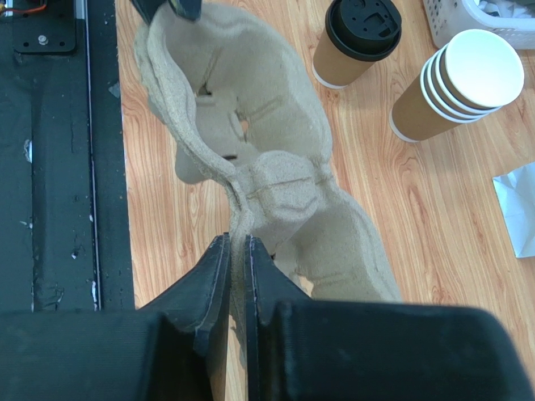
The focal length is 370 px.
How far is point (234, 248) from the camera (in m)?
0.131
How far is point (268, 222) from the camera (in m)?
0.166
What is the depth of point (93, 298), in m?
0.387
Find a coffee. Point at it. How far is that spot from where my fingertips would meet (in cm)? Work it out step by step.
Where the fingertips would meet: at (233, 245), depth ~ 14.9 cm
Coffee: at (362, 33), depth ~ 39.2 cm
Forward = object depth - fingertip depth = 39.2 - 14.9 = 24.3 cm
Right of the fingertips ~ 13.8 cm
Down from the fingertips ~ -20.0 cm
Total distance = sqrt(forward**2 + right**2 + down**2) = sqrt(24.3**2 + 13.8**2 + (-20.0)**2) = 34.4 cm
